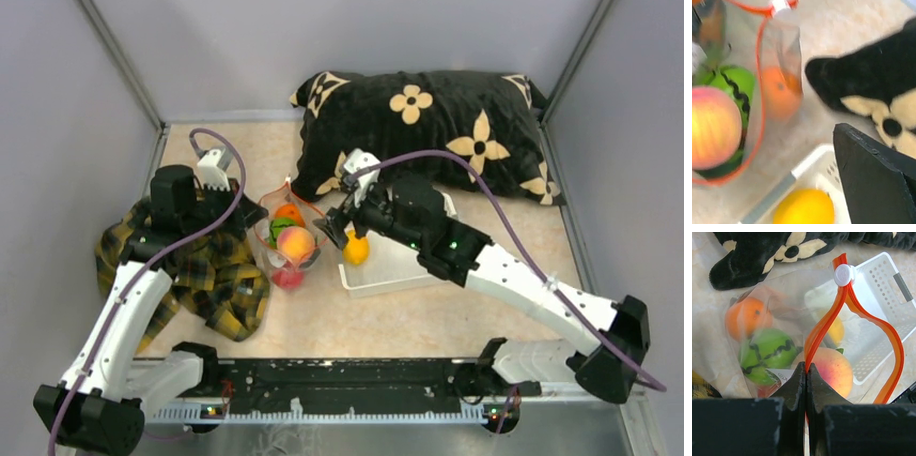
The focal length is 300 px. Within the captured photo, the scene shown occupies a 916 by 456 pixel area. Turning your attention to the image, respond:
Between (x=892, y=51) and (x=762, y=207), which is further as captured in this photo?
(x=892, y=51)

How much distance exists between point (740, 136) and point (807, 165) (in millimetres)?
103

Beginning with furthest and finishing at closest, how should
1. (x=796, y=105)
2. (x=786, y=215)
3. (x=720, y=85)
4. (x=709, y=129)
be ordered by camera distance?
(x=796, y=105) → (x=786, y=215) → (x=720, y=85) → (x=709, y=129)

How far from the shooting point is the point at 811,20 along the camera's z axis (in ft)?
1.918

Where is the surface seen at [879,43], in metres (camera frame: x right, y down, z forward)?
(0.098, -0.091, 0.405)

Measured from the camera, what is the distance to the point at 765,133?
0.465 meters

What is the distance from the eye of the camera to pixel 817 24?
0.584 meters

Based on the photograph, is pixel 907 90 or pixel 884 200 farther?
pixel 907 90

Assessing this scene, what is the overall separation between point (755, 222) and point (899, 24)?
47.9 cm

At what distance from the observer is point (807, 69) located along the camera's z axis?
0.491 meters

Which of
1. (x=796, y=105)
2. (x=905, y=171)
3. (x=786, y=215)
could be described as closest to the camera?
(x=905, y=171)

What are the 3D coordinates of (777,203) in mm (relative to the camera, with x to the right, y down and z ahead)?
(-32, 104, 351)

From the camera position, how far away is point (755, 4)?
583 mm

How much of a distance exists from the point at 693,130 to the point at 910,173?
0.670ft

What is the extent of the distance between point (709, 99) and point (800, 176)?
0.155 metres

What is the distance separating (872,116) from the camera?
455 millimetres

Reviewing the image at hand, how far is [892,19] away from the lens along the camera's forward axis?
2.036 feet

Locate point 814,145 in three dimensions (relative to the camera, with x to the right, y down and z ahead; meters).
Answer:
(0.015, 0.051, 0.471)

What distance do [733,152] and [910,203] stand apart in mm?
224

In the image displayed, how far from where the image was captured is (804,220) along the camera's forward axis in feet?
1.175

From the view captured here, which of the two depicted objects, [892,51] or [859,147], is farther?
[892,51]

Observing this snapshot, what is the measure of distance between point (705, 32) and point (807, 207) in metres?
0.233

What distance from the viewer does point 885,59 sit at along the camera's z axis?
1.284ft
